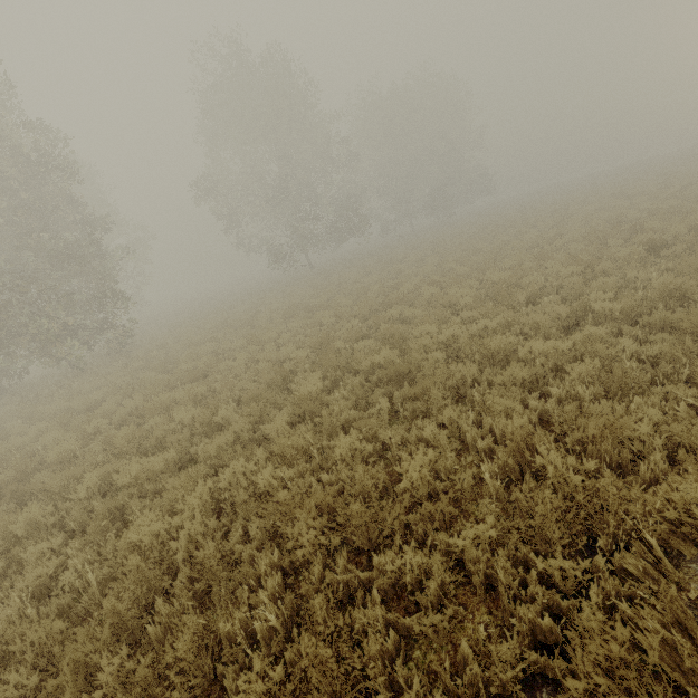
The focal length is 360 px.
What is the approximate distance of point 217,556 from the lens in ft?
12.4

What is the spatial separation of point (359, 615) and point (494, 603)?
1.21 meters

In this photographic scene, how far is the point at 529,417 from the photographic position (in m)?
5.02

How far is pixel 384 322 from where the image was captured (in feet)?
36.5

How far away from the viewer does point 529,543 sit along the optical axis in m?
3.39

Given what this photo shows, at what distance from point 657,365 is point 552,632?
190 inches

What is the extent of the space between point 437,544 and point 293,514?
169cm

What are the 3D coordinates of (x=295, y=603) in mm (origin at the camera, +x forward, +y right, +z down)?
(3555, -536, 2545)

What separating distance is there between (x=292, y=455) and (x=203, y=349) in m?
10.5

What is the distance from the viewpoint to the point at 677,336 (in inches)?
225

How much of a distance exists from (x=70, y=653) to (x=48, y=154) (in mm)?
20707

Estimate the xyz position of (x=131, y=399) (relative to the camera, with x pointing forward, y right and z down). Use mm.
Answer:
(11120, -6767, 1561)

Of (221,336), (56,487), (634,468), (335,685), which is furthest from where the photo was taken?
(221,336)

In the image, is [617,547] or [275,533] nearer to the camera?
[617,547]

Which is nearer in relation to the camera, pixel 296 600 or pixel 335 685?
pixel 335 685

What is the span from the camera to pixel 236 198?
3126 centimetres

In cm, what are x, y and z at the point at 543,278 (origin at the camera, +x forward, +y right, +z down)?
(1051, 572, -207)

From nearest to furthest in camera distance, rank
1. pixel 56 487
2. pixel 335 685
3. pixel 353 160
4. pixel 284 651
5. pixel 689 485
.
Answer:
1. pixel 335 685
2. pixel 689 485
3. pixel 284 651
4. pixel 56 487
5. pixel 353 160

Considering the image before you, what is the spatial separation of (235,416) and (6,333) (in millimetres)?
12919

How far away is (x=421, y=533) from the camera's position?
3945 mm

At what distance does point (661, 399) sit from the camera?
4.78 metres

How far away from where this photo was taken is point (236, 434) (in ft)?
23.0

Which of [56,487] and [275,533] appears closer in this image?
[275,533]
